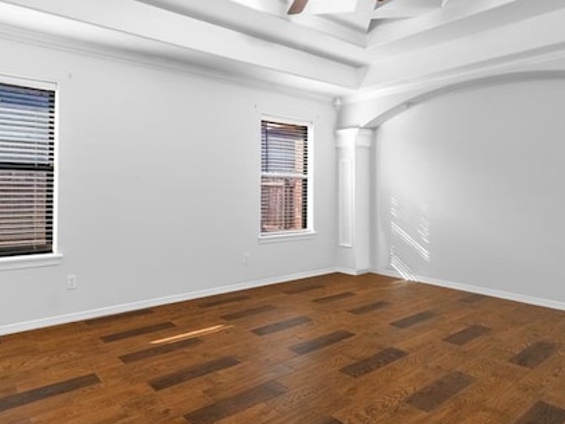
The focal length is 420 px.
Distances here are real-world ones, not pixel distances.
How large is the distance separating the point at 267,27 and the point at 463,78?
7.49 feet

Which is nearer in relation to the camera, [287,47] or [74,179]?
[74,179]

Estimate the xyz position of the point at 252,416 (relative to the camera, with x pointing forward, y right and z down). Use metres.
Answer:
(2.24, -0.16, 1.10)

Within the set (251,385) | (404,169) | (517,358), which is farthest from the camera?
(404,169)

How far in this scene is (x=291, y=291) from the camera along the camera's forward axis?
5052 mm

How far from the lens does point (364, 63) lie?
17.7 ft

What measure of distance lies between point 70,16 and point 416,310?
4.10m

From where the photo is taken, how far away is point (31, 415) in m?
2.18

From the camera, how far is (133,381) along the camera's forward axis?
2.61 meters

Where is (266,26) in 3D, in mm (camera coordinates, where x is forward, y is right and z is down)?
(4124, -168, -1839)

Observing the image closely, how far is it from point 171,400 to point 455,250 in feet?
13.4

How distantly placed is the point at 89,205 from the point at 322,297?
106 inches

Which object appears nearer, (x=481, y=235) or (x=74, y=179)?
(x=74, y=179)

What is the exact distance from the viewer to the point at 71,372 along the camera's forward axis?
272cm

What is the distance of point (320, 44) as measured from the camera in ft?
15.4

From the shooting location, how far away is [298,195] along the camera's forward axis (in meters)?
6.02

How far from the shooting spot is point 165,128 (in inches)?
172

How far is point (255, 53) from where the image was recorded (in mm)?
4391

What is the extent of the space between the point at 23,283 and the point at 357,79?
4.54 metres

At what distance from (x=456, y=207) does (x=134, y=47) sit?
409cm

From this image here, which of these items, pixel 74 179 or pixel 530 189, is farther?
pixel 530 189

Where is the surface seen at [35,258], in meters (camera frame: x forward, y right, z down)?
(3.54, -2.17, 0.41)

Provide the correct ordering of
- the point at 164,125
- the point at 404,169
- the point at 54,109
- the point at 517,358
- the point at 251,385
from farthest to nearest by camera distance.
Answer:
1. the point at 404,169
2. the point at 164,125
3. the point at 54,109
4. the point at 517,358
5. the point at 251,385
